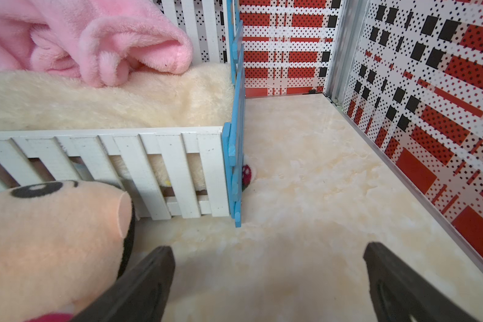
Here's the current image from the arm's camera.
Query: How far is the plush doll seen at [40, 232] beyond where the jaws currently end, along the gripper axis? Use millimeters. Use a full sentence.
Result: The fingertips would draw even with the plush doll seen at [40, 232] after a forward move of 22 mm.
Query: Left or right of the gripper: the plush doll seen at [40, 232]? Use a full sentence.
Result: Horizontally, the plush doll seen at [40, 232] is offset from the gripper to the left.
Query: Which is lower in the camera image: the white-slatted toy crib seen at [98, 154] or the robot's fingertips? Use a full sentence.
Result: The robot's fingertips are lower in the camera image.
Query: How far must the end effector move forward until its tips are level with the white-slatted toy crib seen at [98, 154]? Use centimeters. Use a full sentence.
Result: Looking down the gripper's axis, the fingertips are behind the white-slatted toy crib seen at [98, 154] by 8 cm.
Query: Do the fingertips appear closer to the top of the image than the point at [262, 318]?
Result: Yes.
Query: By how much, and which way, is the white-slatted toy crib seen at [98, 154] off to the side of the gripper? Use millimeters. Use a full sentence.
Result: With respect to the gripper tips, the lateral displacement of the white-slatted toy crib seen at [98, 154] is 134 mm left.
